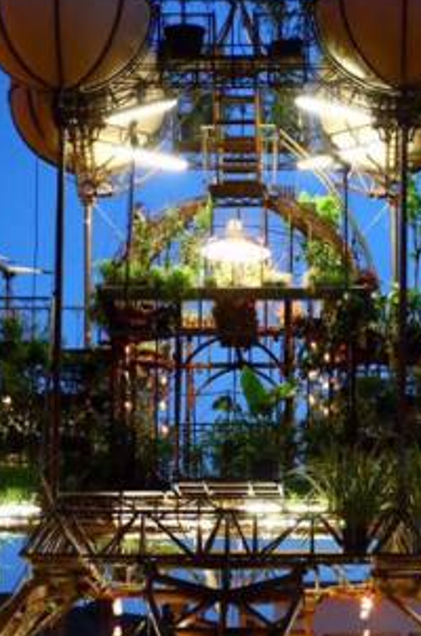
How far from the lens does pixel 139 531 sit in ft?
103

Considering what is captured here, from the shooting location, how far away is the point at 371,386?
32157mm

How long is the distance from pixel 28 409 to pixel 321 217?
5.14 metres

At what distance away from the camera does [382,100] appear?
32.6 m

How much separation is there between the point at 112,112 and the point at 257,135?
7.36 feet

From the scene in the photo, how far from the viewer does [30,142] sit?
36.9 m

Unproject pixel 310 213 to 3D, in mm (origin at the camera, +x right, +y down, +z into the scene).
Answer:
(1428, -1483, 34251)

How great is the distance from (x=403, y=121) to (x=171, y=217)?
13.0ft

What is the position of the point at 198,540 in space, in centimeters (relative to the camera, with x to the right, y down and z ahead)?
(-15, 292, 3133)

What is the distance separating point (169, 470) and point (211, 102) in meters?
5.51

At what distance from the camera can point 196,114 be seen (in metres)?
34.3

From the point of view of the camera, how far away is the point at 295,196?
113 feet

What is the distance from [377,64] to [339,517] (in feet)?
20.2

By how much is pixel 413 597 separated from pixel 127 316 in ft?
17.9

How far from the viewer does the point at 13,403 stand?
32.7 meters

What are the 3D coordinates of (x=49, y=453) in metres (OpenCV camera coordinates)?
(-2.13, 1.79, 31.50)

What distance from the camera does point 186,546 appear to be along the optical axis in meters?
31.6

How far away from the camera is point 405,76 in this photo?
106 ft
